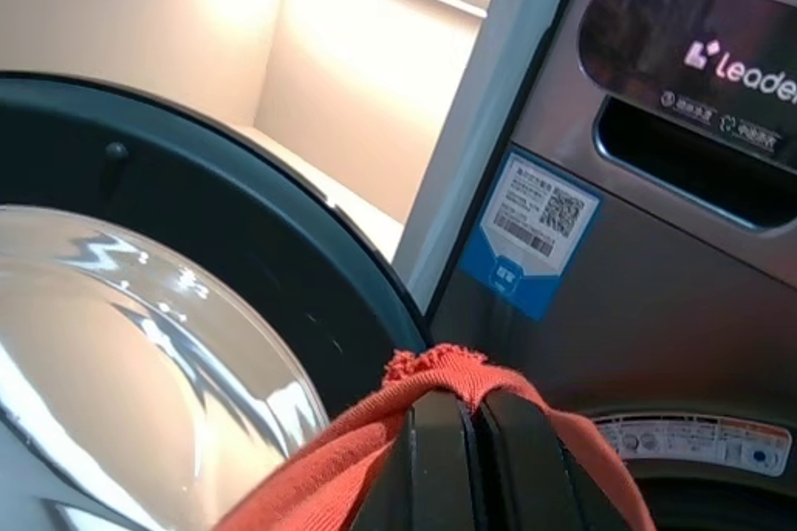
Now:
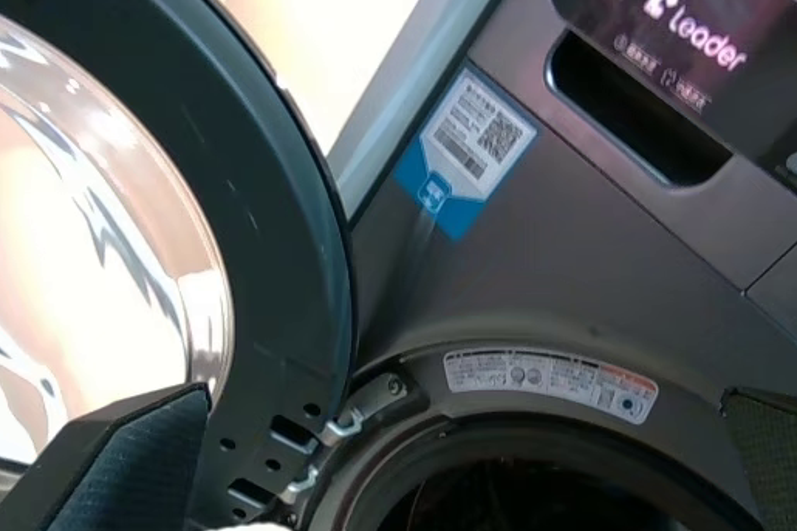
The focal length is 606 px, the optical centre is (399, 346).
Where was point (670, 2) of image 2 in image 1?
[712, 50]
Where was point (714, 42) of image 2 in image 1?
[769, 80]
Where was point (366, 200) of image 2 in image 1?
[437, 294]
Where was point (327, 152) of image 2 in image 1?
[391, 258]
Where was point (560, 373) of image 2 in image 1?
[677, 434]
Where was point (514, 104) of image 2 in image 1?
[569, 177]
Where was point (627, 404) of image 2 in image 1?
[759, 456]
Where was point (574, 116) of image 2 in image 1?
[636, 178]
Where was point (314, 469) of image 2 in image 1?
out of view
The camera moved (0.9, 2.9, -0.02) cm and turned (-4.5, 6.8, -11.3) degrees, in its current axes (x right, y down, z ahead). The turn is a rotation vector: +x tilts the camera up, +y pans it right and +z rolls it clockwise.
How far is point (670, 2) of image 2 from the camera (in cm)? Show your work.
In image 1: (712, 50)
Lens distortion: small
With the camera's turn undone = (712, 50) rotated by (4.5, -6.8, 11.3) degrees = (690, 68)
Shift in y = 68 - 2 = 66 px
Pixels from centre = 68 - 346 = -278 px
Depth = (focal length × move down - pixels from centre × move ahead) / shift = (606 × 2.9 - (-278) × (-0.02)) / 66 = (1757.4 - 5.56) / 66 = 1751.84 / 66 = 26.5 cm
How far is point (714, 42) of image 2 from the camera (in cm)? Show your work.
In image 1: (769, 80)
Lens distortion: small
With the camera's turn undone = (769, 80) rotated by (4.5, -6.8, 11.3) degrees = (733, 111)
Shift in y = 111 - 42 = 69 px
Pixels from centre = 111 - 346 = -235 px
Depth = (focal length × move down - pixels from centre × move ahead) / shift = (606 × 2.9 - (-235) × (-0.02)) / 69 = (1757.4 - 4.7) / 69 = 1752.7 / 69 = 25.4 cm
